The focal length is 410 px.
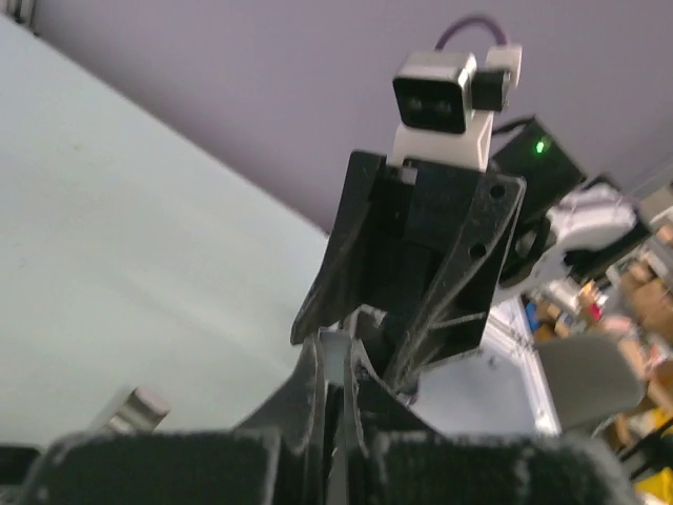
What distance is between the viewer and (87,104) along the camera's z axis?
0.559 m

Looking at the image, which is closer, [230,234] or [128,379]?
[128,379]

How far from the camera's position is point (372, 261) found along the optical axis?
0.253 meters

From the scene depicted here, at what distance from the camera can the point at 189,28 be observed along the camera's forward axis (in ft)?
2.224

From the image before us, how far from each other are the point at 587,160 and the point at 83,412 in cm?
86.3

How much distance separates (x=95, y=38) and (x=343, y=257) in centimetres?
73.1

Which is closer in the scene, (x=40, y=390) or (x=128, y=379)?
(x=40, y=390)

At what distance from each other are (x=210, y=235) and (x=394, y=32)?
42.9 cm

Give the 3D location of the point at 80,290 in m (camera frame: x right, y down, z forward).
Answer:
(-0.268, 0.036, 0.420)

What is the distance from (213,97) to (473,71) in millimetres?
635

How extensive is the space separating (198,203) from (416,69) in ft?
1.439

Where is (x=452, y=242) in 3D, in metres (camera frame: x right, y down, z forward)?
(0.060, -0.007, 0.221)

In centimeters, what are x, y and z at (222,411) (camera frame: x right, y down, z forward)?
(-13.0, 17.2, 45.2)

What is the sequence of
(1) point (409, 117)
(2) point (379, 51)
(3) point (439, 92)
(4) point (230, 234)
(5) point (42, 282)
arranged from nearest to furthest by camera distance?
(3) point (439, 92) < (1) point (409, 117) < (5) point (42, 282) < (4) point (230, 234) < (2) point (379, 51)

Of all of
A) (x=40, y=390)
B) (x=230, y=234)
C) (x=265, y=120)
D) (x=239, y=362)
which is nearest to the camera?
(x=40, y=390)

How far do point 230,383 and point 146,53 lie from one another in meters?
0.589

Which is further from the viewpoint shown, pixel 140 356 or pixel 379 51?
pixel 379 51

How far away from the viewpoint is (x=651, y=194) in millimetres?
762

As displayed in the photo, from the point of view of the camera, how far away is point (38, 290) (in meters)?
0.395

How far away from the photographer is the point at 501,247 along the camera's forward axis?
225 mm

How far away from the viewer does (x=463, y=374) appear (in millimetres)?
769

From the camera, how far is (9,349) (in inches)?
14.01

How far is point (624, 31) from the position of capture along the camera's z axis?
620mm
